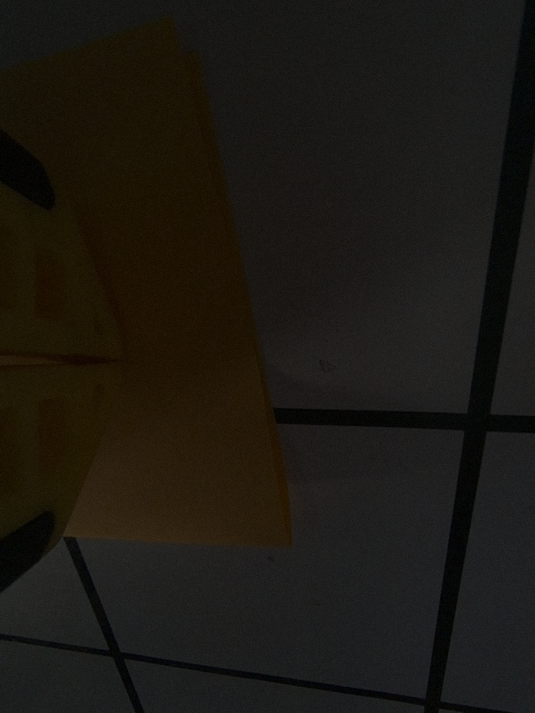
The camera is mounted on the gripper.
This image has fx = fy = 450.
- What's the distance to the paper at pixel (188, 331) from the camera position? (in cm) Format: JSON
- {"result_cm": 8.7}
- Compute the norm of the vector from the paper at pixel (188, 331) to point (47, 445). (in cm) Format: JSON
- {"result_cm": 3.1}
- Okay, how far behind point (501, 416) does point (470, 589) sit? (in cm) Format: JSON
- {"result_cm": 2.3}
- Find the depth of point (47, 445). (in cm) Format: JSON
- {"result_cm": 7.3}
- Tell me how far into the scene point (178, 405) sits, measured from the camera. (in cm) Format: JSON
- {"result_cm": 9.5}
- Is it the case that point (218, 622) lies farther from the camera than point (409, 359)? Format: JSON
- {"result": true}
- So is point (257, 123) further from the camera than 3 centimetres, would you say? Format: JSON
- {"result": true}
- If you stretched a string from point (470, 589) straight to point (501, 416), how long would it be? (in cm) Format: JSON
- {"result_cm": 4.9}
